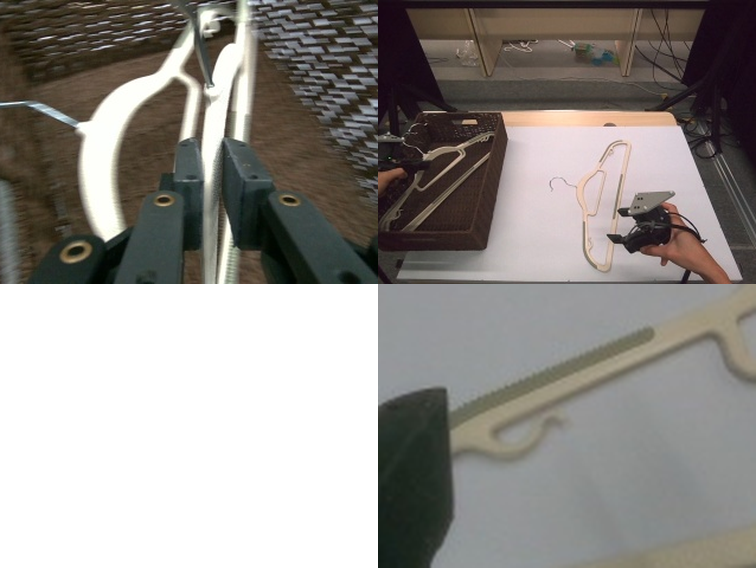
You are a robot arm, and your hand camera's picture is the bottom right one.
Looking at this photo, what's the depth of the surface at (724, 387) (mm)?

~204 millimetres

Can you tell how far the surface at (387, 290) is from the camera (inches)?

~9.0 inches

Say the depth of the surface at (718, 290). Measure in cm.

~22.0 centimetres

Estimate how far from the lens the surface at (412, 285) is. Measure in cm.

~23.0 centimetres

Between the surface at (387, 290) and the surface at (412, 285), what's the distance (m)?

~0.010 metres

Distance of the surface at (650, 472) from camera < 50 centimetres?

yes

